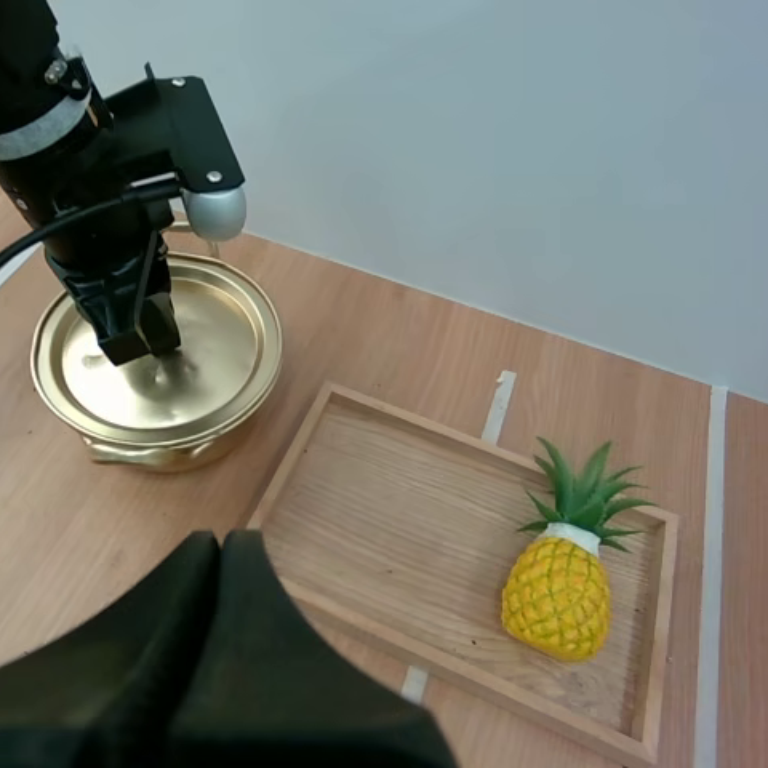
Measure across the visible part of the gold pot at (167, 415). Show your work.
Real span ≈ 16.1 cm
Edge pixels: (53, 410), (279, 323)
Span in pixels = √((279 - 53)² + (410 - 323)²) = 242 px
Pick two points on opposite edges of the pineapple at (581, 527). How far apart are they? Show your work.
Real span ≈ 12.8 cm
Edge pixels: (550, 655), (601, 447)
Span in pixels = √((601 - 550)² + (655 - 447)²) = 214 px
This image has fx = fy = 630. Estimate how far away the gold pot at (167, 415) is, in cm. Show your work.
Distance from the camera = focal length · real span / span in pixels = 630 · 16.1 / 242 = 41.9 cm
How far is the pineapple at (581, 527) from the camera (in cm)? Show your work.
Distance from the camera = focal length · real span / span in pixels = 630 · 12.8 / 214 = 37.7 cm
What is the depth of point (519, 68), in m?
0.387
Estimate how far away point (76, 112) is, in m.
0.249
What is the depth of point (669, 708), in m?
0.370
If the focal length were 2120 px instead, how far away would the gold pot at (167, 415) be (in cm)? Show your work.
Distance from the camera = focal length · real span / span in pixels = 2120 · 16.1 / 242 = 141.0 cm
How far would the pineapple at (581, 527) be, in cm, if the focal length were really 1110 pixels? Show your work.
Distance from the camera = focal length · real span / span in pixels = 1110 · 12.8 / 214 = 66.4 cm
